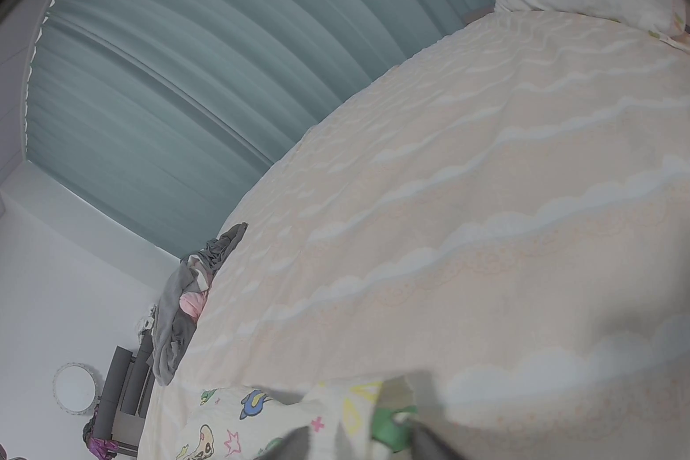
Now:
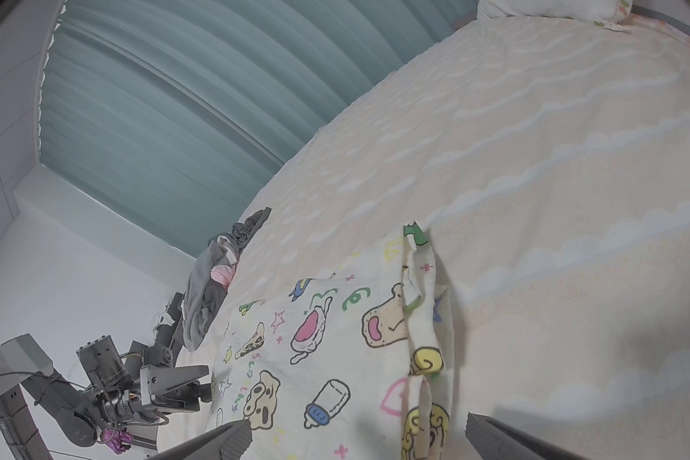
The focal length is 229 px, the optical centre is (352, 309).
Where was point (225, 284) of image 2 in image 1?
[194, 316]
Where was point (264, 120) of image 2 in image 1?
[252, 117]
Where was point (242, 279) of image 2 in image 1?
[209, 318]
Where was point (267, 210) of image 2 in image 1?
[243, 226]
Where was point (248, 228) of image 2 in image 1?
[222, 247]
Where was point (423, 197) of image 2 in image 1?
[448, 318]
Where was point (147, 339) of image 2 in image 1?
[132, 344]
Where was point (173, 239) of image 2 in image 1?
[158, 239]
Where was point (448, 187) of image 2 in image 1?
[502, 311]
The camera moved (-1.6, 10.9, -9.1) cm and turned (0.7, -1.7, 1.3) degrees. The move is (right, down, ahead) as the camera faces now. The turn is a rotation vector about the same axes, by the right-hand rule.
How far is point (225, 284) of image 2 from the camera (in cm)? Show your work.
In image 1: (194, 316)
Lens distortion: too large to triangulate
Depth ~ 63.7 cm
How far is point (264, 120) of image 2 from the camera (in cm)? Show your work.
In image 1: (252, 117)
Lens distortion: too large to triangulate
Depth ~ 110.6 cm
